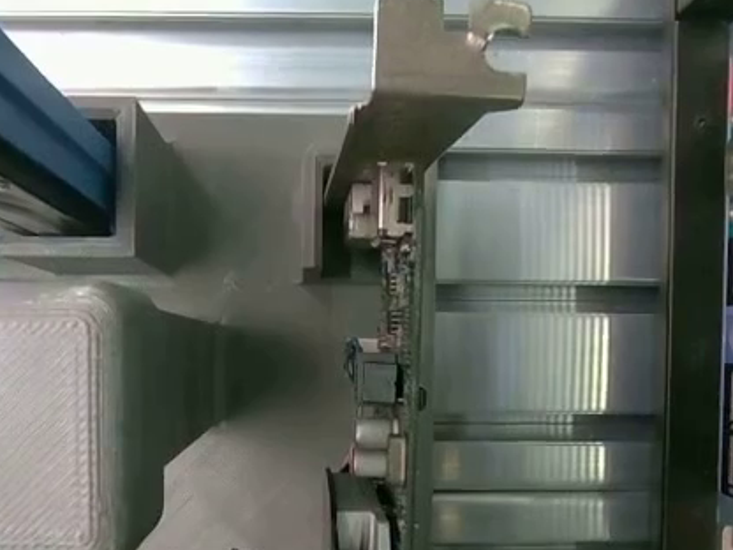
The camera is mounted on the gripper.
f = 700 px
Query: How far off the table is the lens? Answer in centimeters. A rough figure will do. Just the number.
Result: 21
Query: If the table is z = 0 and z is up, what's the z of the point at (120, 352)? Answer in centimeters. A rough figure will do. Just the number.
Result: 14
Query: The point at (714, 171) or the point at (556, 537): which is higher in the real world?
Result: point at (714, 171)
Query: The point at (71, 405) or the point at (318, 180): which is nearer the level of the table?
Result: point at (318, 180)
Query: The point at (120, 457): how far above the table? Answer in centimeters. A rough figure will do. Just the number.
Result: 14
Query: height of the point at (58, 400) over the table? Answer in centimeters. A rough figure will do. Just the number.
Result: 14
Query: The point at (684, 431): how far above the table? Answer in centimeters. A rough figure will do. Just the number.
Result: 2
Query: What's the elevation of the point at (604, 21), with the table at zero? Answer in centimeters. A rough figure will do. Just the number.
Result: 0
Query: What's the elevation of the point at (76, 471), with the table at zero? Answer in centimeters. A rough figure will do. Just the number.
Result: 14
